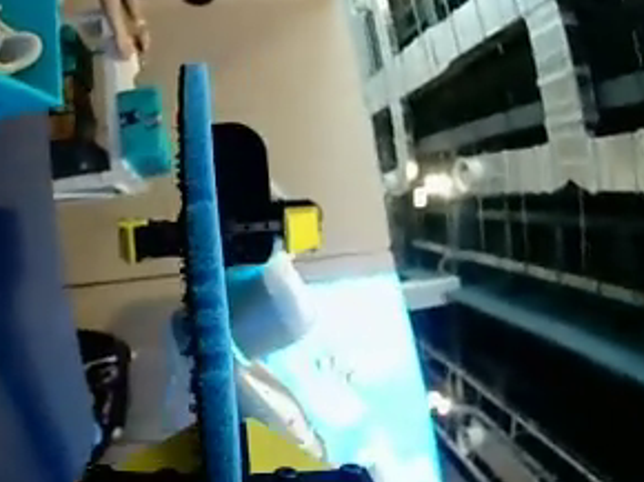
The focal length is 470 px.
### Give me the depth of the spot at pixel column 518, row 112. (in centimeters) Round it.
489

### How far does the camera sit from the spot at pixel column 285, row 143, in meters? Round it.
2.35

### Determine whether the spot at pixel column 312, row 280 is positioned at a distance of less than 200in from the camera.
yep

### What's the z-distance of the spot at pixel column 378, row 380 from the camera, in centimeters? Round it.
190

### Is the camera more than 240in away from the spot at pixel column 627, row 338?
nope

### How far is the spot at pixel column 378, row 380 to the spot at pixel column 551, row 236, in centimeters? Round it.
402

